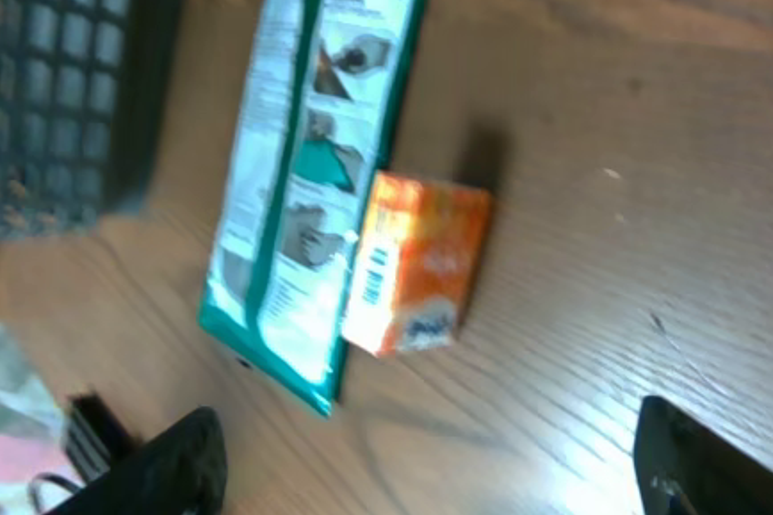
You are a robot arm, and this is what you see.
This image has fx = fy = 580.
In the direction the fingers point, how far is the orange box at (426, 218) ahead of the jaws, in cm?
14.6 cm
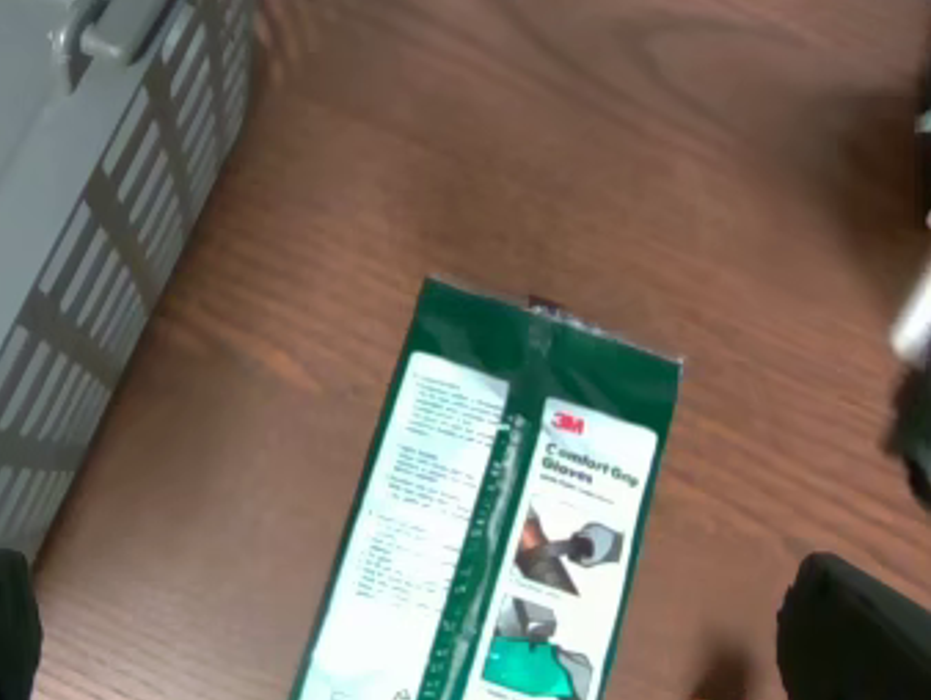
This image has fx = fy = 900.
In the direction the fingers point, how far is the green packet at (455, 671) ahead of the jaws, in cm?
21.4 cm
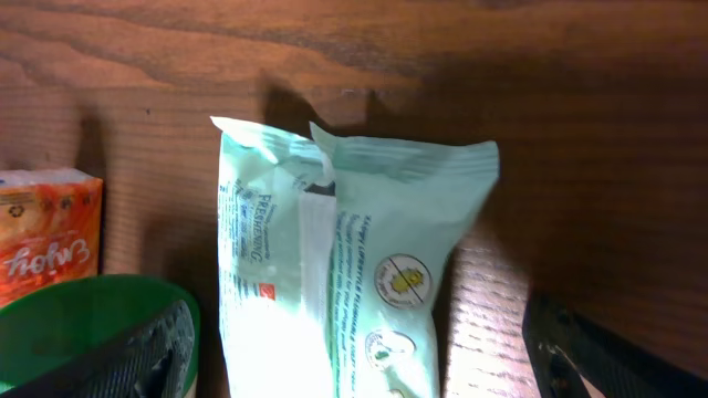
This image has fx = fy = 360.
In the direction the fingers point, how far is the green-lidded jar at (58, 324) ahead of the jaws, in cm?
1.9 cm
